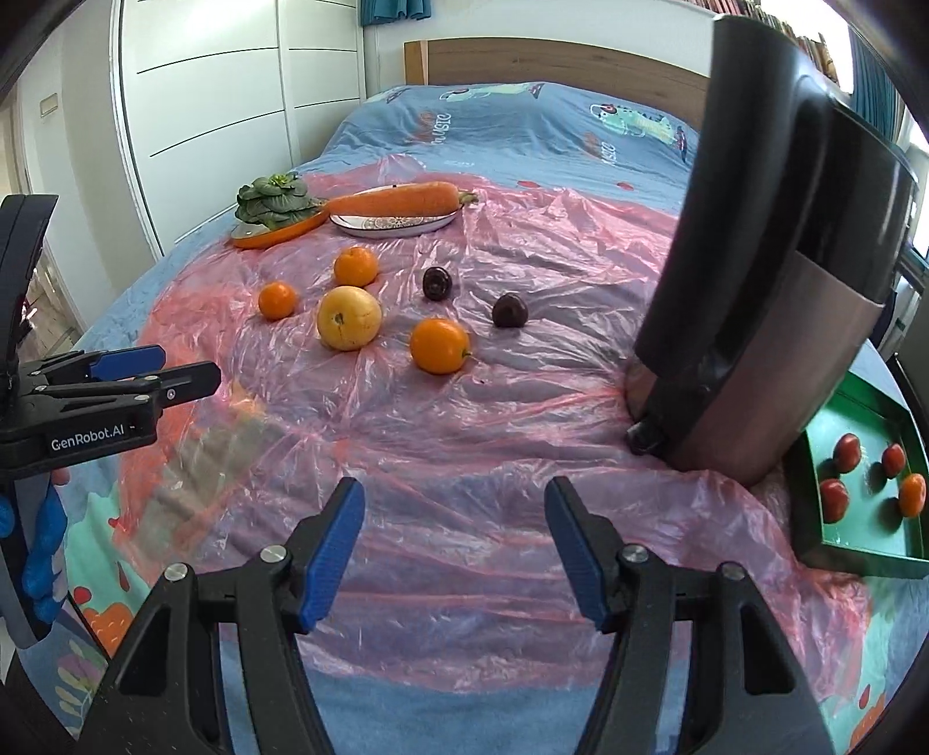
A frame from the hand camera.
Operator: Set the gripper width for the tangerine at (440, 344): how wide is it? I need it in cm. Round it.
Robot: 4 centimeters.
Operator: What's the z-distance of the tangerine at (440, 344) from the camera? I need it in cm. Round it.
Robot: 24 centimeters.
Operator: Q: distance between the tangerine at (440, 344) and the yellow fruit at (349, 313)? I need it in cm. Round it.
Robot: 8 centimeters.
